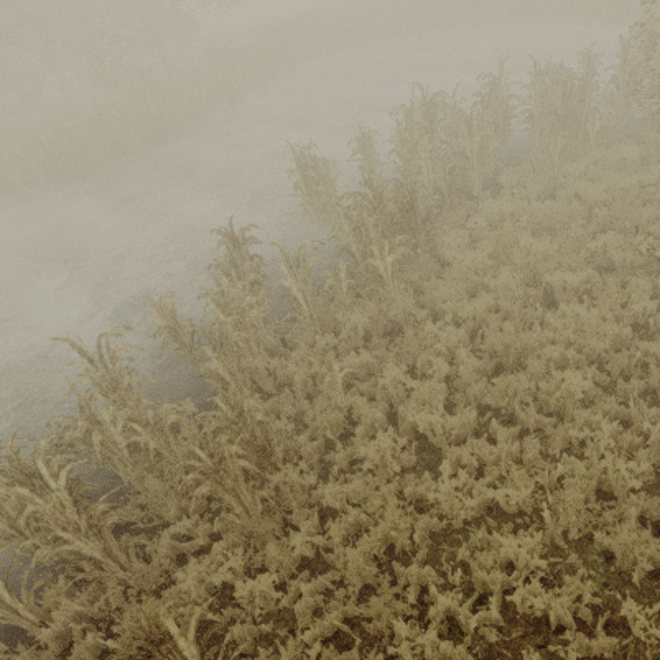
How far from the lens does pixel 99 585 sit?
596 centimetres

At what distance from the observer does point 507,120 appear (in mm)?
13142

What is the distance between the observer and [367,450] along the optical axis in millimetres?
6155

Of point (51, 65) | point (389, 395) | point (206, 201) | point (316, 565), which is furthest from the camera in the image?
point (51, 65)

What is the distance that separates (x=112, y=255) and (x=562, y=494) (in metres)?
12.5

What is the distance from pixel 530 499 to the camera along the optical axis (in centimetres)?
547

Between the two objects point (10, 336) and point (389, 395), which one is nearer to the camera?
point (389, 395)

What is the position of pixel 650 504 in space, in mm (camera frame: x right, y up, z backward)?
(3477, -1892, -5228)

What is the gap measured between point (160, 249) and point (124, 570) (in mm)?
9279

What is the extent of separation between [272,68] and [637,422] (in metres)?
24.3

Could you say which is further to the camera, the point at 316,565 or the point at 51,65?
the point at 51,65

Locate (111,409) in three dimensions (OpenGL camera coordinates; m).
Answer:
(-2.53, -0.96, -6.50)

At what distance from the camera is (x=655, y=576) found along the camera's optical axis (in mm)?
4659

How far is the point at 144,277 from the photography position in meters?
12.8

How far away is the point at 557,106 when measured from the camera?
12.0 m

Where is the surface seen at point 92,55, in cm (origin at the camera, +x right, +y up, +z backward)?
(-906, 1063, -2254)

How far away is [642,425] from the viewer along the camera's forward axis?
17.9 ft

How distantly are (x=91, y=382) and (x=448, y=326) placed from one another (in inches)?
198

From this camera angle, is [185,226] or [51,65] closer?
[185,226]

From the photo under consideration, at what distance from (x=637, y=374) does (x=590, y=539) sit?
2.42 metres

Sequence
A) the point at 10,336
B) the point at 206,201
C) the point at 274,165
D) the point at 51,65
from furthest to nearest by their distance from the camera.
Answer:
the point at 51,65
the point at 274,165
the point at 206,201
the point at 10,336

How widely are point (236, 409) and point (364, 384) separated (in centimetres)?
209

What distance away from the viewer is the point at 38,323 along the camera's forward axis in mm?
12246
